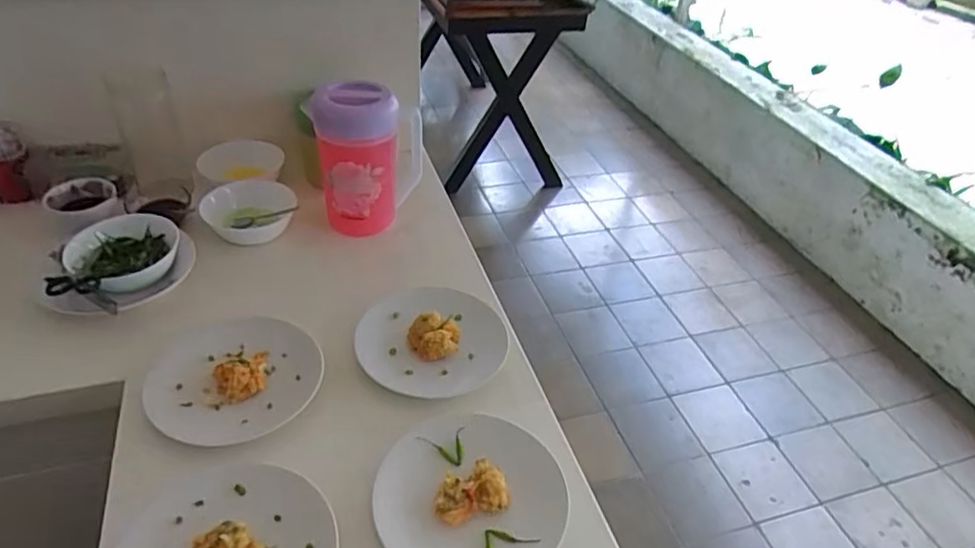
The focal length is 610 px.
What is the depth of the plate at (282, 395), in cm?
77.3
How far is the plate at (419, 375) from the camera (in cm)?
85.1
